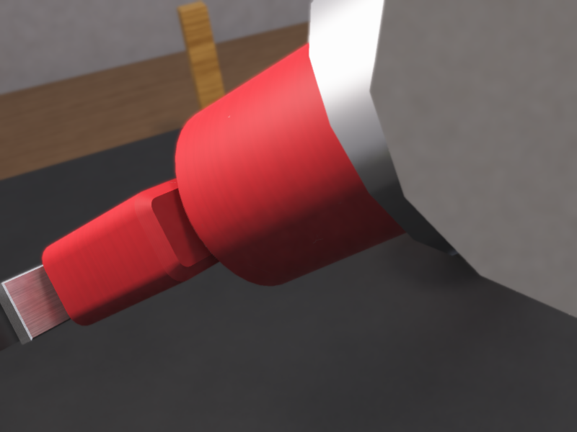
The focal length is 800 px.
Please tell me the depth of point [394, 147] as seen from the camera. Roughly 16.0 cm
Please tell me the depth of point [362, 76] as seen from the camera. Roughly 18.4 cm
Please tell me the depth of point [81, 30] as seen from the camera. Roughly 279.2 cm
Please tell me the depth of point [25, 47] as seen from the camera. Roughly 276.8 cm
